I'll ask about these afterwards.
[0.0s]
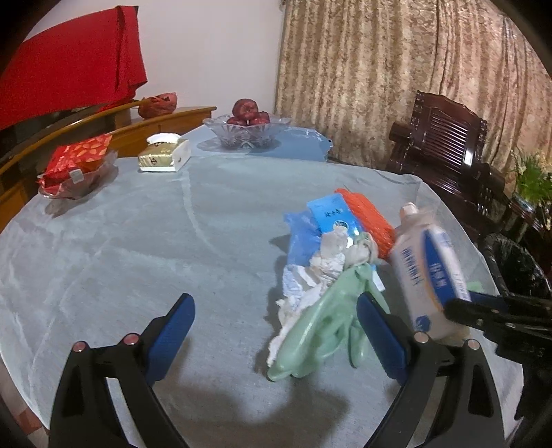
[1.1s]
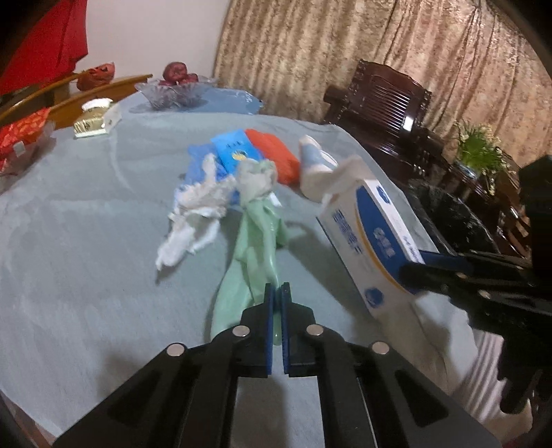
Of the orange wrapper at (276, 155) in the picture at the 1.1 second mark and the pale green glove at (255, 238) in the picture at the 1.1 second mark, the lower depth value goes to the pale green glove.
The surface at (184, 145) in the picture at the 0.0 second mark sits 45 cm from the camera.
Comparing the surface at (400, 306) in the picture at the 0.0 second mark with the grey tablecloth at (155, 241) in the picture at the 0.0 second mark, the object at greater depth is the grey tablecloth at (155, 241) in the picture at the 0.0 second mark.
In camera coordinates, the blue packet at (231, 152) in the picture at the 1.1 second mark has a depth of 24 cm.
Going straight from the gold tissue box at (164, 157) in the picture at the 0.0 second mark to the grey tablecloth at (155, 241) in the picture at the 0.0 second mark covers 27 cm.
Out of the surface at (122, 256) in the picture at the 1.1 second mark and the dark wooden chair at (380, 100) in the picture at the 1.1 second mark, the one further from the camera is the dark wooden chair at (380, 100) in the picture at the 1.1 second mark.
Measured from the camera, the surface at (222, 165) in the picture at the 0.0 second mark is 45 cm away.
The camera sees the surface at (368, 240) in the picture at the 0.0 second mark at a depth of 18 cm.
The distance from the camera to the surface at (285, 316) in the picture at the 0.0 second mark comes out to 16 cm.
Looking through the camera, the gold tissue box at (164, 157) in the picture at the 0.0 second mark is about 41 cm away.
